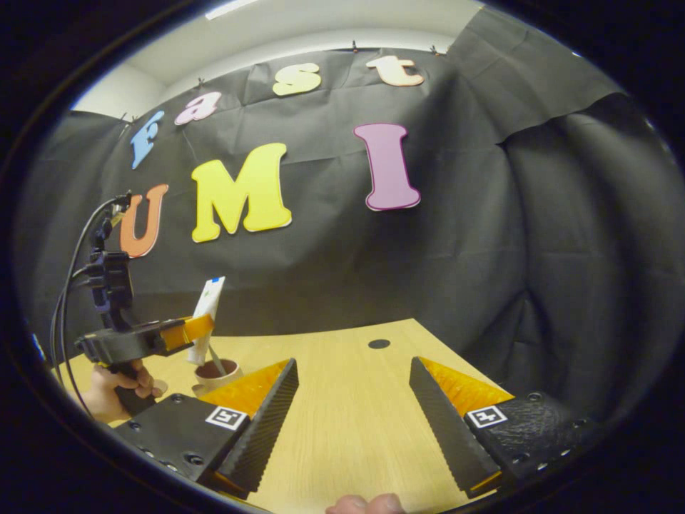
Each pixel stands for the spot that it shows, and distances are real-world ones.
distance from the spot at (198, 175) to the spot at (315, 353) - 76.3 centimeters
the spot at (386, 130) z distance from camera - 58.9 centimeters
depth to the spot at (315, 353) - 48.8 centimeters
the spot at (198, 175) depth estimate - 65.3 centimeters
the spot at (438, 324) camera depth - 60.9 centimeters
lens-to-spot at (407, 131) distance - 58.2 centimeters
